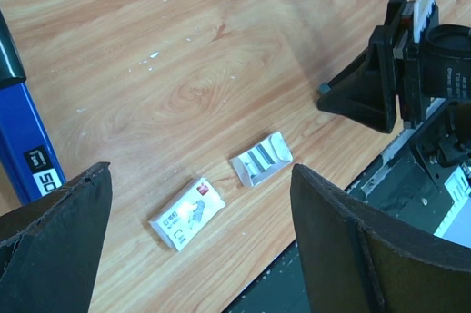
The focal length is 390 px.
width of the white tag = 31 millimeters
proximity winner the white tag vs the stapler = the stapler
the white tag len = 57 millimeters
